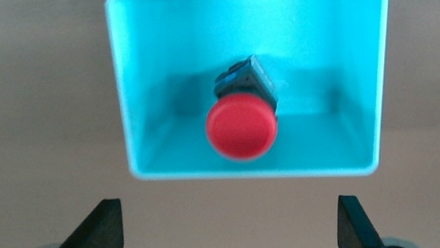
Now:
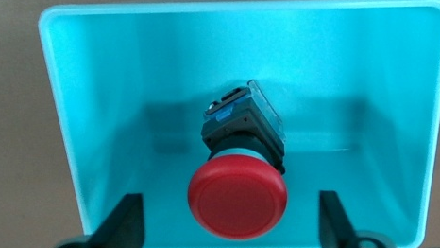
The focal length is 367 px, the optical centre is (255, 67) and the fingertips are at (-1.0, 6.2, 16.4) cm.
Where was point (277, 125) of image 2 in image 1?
[271, 88]
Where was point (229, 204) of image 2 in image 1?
[235, 131]
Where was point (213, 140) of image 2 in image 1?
[223, 93]
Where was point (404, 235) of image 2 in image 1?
[364, 160]
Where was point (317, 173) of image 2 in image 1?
[304, 129]
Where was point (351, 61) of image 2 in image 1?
[327, 39]
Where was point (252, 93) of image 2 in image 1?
[252, 63]
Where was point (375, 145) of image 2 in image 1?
[347, 104]
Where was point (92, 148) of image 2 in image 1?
[135, 96]
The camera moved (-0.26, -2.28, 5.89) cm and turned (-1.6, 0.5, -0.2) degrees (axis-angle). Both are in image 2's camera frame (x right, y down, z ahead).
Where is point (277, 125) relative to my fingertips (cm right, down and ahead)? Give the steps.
In image 1: (271, 88)
Lens distortion: small
Without the rotation = (271, 88) rotated by (1.6, -0.5, 0.2) degrees = (268, 78)
Parallax in y = 78 - 125 = -47 px
Pixels from centre = 78 - 67 = 11 px
Depth = (focal length * move down - pixels from centre * move ahead) / parallax = (367 * (-2.28) - 11 * 5.89) / (-47) = (-836.76 - 64.79) / (-47) = -901.55 / (-47) = 19.2 cm
Right of the camera = (x - centre x) * depth / focal length = (277 - 255) * 19.2 / 367 = 1.2 cm
Down from the camera = (y - centre y) * depth / focal length = (125 - 67) * 19.2 / 367 = 3.0 cm
Offset = (right, down, depth) - fingertips = (1.2, 3.0, 19.2) - (-1.0, 6.2, 16.4) = (2.2, -3.2, 2.8) cm
Between the fingers? no
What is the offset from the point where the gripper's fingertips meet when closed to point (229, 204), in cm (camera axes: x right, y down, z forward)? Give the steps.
In image 1: (235, 131)
Lens distortion: small
Without the rotation = (235, 131) rotated by (1.6, -0.5, 0.2) degrees = (232, 120)
Parallax in y = 120 - 204 = -84 px
Pixels from centre = 120 - 67 = 53 px
Depth = (focal length * move down - pixels from centre * move ahead) / parallax = (367 * (-2.28) - 53 * 5.89) / (-84) = (-836.76 - 312.17) / (-84) = -1148.93 / (-84) = 13.7 cm
Right of the camera = (x - centre x) * depth / focal length = (229 - 255) * 13.7 / 367 = -1.0 cm
Down from the camera = (y - centre y) * depth / focal length = (204 - 67) * 13.7 / 367 = 5.1 cm
Offset = (right, down, depth) - fingertips = (-1.0, 5.1, 13.7) - (-1.0, 6.2, 16.4) = (0.0, -1.1, -2.7) cm
Between the fingers? maybe
